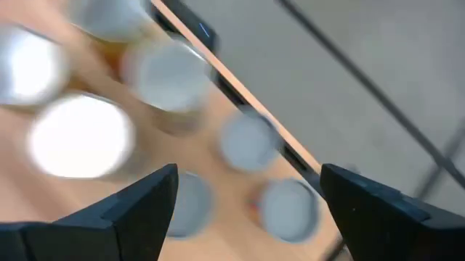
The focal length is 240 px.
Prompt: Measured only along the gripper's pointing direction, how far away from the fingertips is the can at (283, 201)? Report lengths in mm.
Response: 100mm.

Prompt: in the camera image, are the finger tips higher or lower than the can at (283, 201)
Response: Higher.

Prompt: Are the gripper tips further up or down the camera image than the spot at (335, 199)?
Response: Up.

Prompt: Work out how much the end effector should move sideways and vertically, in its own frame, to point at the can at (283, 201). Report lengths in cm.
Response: Right: 4.1cm, down: 9.1cm.

